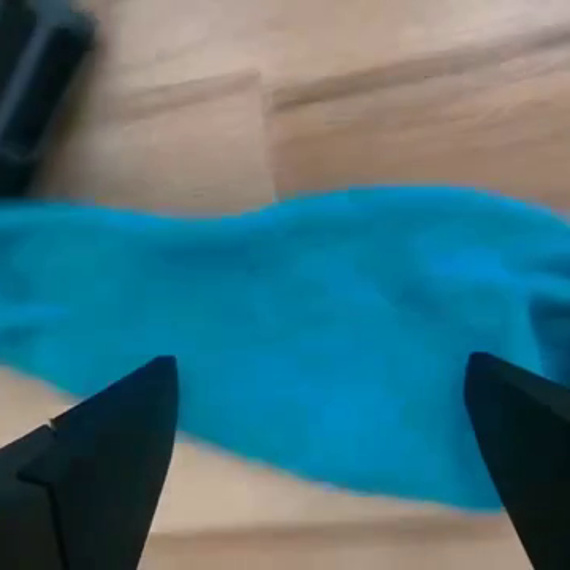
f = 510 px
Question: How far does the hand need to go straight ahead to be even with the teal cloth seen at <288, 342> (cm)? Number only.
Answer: 1.1

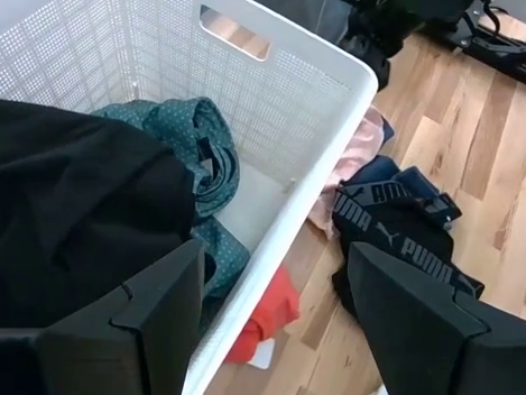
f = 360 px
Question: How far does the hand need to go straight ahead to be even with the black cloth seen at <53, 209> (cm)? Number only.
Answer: 14.0

